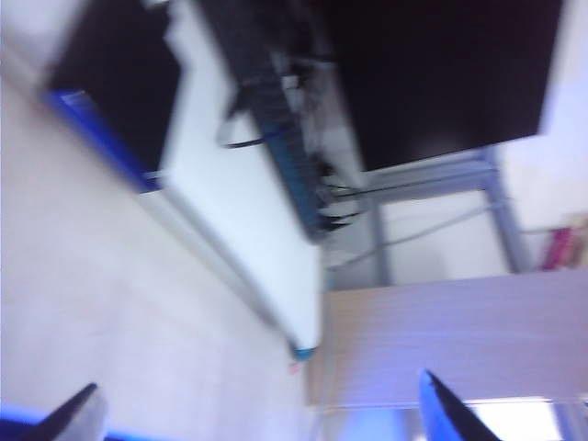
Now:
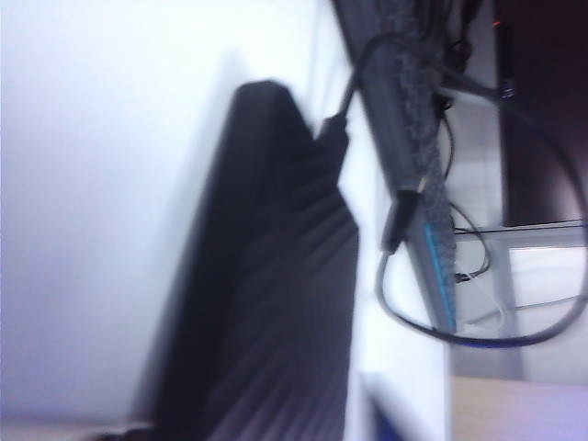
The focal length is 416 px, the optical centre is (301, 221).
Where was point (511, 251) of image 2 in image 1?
[382, 204]
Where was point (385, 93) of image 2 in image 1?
[214, 16]
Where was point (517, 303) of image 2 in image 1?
[386, 241]
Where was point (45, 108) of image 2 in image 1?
out of view
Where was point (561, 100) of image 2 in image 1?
[371, 58]
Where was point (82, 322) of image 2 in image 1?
out of view
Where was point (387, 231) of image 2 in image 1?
[225, 108]
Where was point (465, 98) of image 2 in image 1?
[314, 65]
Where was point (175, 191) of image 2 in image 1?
out of view
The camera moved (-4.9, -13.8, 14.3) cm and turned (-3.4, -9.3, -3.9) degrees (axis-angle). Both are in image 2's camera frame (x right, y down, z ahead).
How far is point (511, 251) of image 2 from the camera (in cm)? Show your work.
Match in image 1: (382, 204)
Lens distortion: small
Corrected for the turn = (382, 204) rotated by (3.4, 9.3, 3.9) degrees = (457, 186)
Parallax in y = 186 − 251 = -65 px
Pixels from centre = 186 − 221 = -35 px
Depth = (focal length × move down − pixels from centre × move ahead) ÷ parallax = (416 × (-13.8) − (-35) × 14.3) ÷ (-65) = (-5740.8 − (-500.5)) ÷ (-65) = -5240.3 ÷ (-65) = 80.6 cm
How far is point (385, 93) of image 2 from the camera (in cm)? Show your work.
Match in image 1: (214, 16)
Lens distortion: small
Corrected for the turn = (214, 16) rotated by (3.4, 9.3, 3.9) degrees = (296, -15)
Parallax in y = -15 − 93 = -108 px
Pixels from centre = -15 − 221 = -236 px
Depth = (focal length × move down − pixels from centre × move ahead) ÷ parallax = (416 × (-13.8) − (-236) × 14.3) ÷ (-108) = (-5740.8 − (-3374.8)) ÷ (-108) = -2366 ÷ (-108) = 21.9 cm
